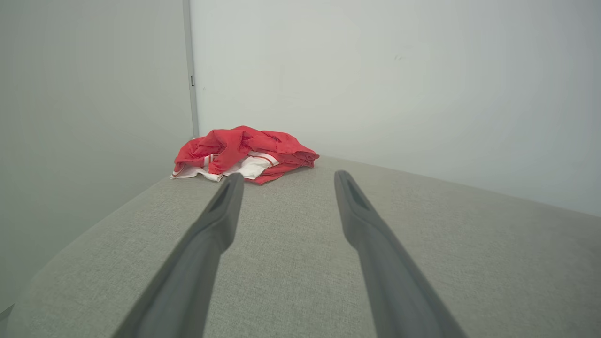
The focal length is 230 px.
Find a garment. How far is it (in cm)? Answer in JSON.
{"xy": [244, 150], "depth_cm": 42.9}
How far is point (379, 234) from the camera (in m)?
0.069
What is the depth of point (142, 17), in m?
0.573
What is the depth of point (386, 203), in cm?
38.6
